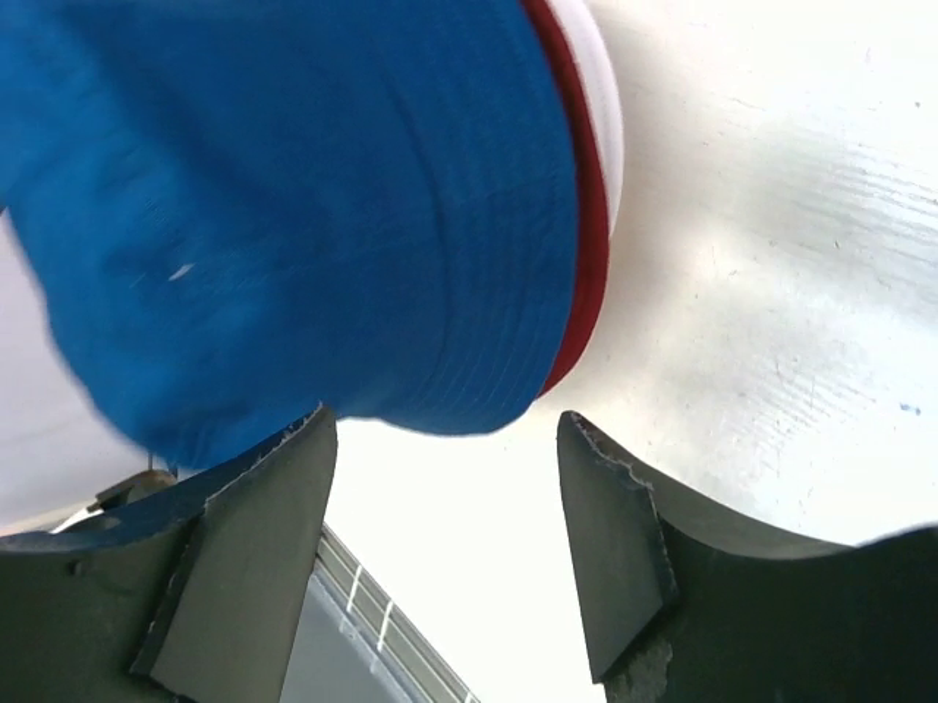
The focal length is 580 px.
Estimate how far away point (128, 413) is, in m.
0.18
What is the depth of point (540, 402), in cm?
35.1
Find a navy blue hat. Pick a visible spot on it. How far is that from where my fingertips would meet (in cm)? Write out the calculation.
Where the fingertips would meet: at (445, 424), depth ~ 14.9 cm
Navy blue hat: at (285, 205), depth ~ 15.9 cm
Forward = object depth - fingertip depth = 15.9 - 14.9 = 1.0 cm
Right of the fingertips ~ -4.5 cm
Down from the fingertips ~ -5.9 cm
Total distance = sqrt(forward**2 + right**2 + down**2) = sqrt(1.0**2 + (-4.5)**2 + (-5.9)**2) = 7.5 cm
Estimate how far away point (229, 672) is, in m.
0.09
